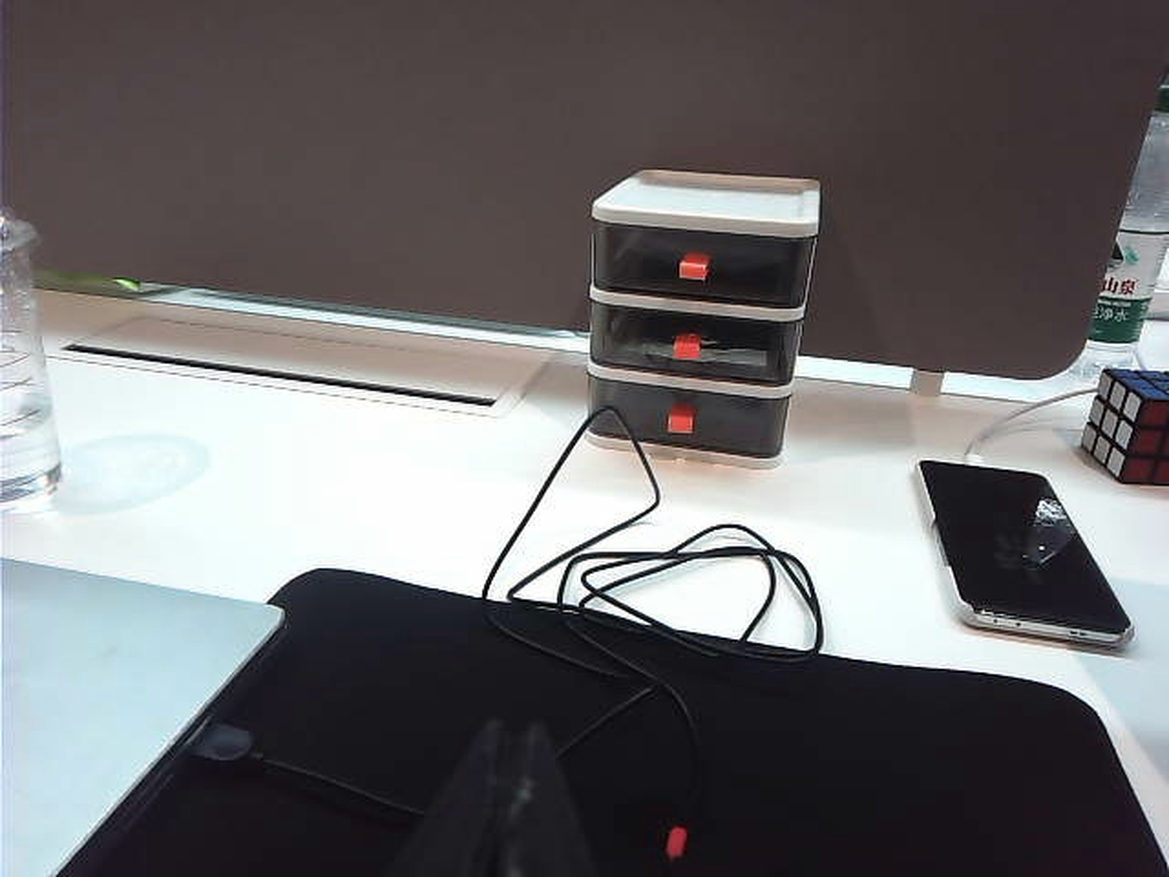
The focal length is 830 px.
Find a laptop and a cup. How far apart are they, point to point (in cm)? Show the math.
Laptop: at (110, 702), depth ~ 29.9 cm
Cup: at (22, 366), depth ~ 43.6 cm
Difference across the image ~ 18.2 cm
Depth difference = 43.6 - 29.9 = 13.7 cm
Distance = sqrt(difference across the image**2 + depth difference**2) = sqrt(18.2**2 + 13.7**2) = 22.8 cm
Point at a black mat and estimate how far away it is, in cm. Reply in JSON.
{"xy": [822, 750], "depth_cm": 30.9}
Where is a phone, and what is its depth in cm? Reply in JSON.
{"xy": [1021, 550], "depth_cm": 43.0}
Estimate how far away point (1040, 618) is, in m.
0.380
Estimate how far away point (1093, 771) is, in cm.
30.4
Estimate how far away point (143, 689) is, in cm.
30.5
